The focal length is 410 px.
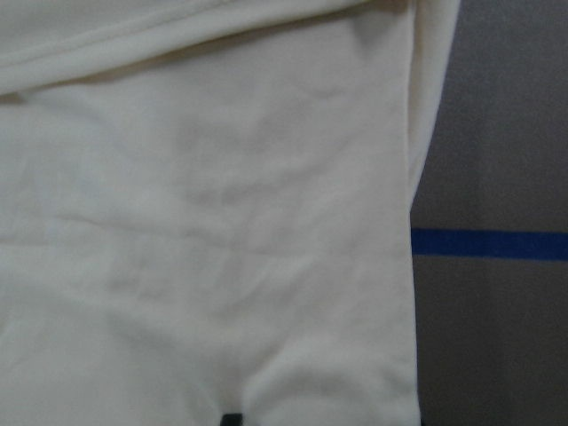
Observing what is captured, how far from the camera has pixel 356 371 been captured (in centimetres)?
15.4

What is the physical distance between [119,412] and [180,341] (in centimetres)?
3.9

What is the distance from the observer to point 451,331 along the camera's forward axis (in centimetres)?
15.1

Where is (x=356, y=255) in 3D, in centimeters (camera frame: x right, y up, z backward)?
(2.8, -1.7, -15.9)

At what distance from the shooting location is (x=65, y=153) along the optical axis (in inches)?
7.26

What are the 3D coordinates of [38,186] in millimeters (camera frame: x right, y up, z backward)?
(-112, 11, -187)

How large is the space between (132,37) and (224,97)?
0.05 m

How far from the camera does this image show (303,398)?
158 millimetres

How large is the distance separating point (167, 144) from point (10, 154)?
3.19 inches

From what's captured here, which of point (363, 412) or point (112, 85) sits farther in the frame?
point (112, 85)

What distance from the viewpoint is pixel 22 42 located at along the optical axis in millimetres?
194

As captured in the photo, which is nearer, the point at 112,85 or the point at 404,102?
the point at 404,102

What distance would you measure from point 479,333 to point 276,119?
0.11 m

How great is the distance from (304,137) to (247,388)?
0.10 m

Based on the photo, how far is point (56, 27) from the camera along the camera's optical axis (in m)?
0.19

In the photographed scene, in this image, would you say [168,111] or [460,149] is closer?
[460,149]

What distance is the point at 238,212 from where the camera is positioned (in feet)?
0.55

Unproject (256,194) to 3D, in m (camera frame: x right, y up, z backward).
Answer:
(-0.012, 0.007, -0.166)

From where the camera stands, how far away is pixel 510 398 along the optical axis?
0.15 m

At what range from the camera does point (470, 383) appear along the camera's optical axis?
0.15m

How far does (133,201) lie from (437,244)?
0.12 m
